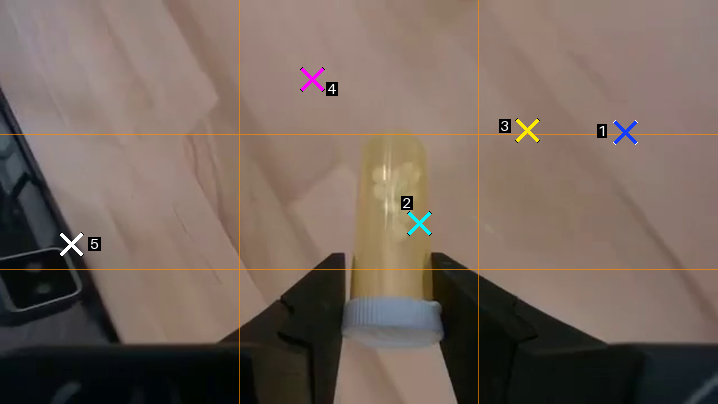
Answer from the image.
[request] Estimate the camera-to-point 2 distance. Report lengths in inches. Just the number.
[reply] 4.0
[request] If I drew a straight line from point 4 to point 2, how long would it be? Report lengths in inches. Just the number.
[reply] 4.8
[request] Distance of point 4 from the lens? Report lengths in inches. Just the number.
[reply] 7.5
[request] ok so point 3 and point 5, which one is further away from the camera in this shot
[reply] point 5
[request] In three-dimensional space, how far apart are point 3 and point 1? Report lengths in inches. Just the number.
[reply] 1.3
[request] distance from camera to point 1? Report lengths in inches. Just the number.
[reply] 5.4
